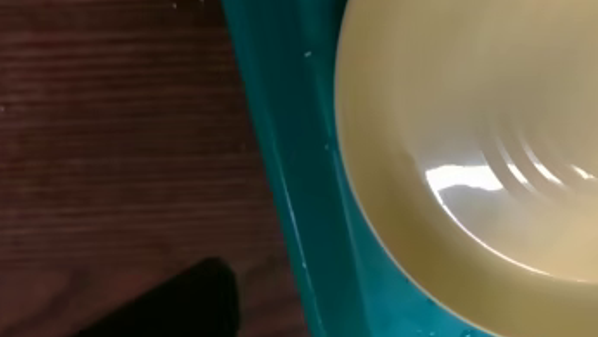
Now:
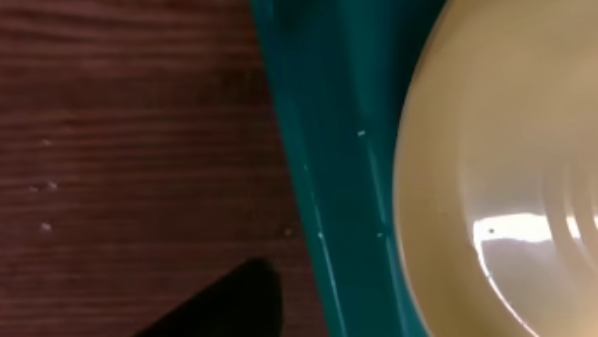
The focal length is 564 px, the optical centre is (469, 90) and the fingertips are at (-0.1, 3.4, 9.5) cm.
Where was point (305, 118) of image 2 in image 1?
[255, 37]
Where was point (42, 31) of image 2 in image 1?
out of view
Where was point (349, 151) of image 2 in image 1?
[297, 70]
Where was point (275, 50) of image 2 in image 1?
out of view
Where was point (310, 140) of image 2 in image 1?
[261, 58]
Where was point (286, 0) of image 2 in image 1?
out of view
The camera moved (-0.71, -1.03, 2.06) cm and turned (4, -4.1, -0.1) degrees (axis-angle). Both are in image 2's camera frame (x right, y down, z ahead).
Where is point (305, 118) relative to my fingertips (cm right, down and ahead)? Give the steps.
Same point in image 1: (255, 37)
Lens distortion: small
Without the rotation = (255, 37) rotated by (-4, 4.1, 0.1) degrees = (301, 77)
Shift in y = 77 - 118 = -41 px
Pixels from centre = 77 - 90 = -13 px
Depth = (focal length * move down - pixels from centre * move ahead) / shift = (564 * (-1.03) - (-13) * 2.06) / (-41) = (-580.92 - (-26.78)) / (-41) = -554.14 / (-41) = 13.5 cm
Right of the camera = (x - centre x) * depth / focal length = (305 - 469) * 13.5 / 564 = -3.9 cm
Down from the camera = (y - centre y) * depth / focal length = (118 - 90) * 13.5 / 564 = 0.7 cm
Offset = (right, down, depth) - fingertips = (-3.9, 0.7, 13.5) - (-0.1, 3.4, 9.5) = (-3.8, -2.7, 4.0) cm
Between the fingers? no
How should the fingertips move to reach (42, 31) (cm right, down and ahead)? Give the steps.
Same point in image 1: out of view, so can't triangulate
Estimated depth ~ 13.6 cm
Right of the camera = (x - centre x) * depth / focal length = (42 - 469) * 13.6 / 564 = -10.3 cm
Down from the camera = (y - centre y) * depth / focal length = (31 - 90) * 13.6 / 564 = -1.4 cm
Offset = (right, down, depth) - fingertips = (-10.3, -1.4, 13.6) - (-0.1, 3.4, 9.5) = (-10.2, -4.8, 4.1) cm
Between the fingers? no
